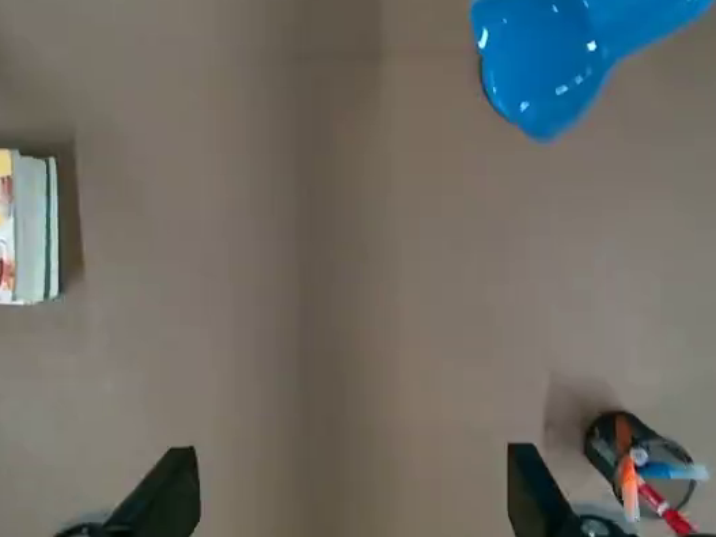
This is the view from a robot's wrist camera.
Locate a pen cup with one point. Don't guess: give "missing" if it isn't shown. (637, 469)
What's the camera depth reading for the surface at (356, 49)? A rough figure will do. The camera is 62 centimetres from the surface at (356, 49).
